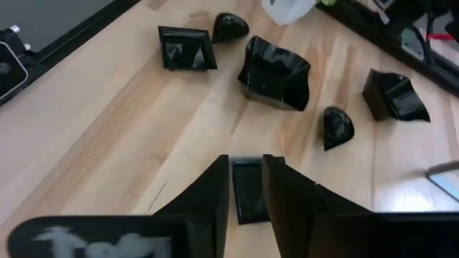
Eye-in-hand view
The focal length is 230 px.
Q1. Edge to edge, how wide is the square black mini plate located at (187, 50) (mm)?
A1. About 59 mm.

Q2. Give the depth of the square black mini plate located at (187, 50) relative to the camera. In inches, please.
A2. 10.7 in from the camera.

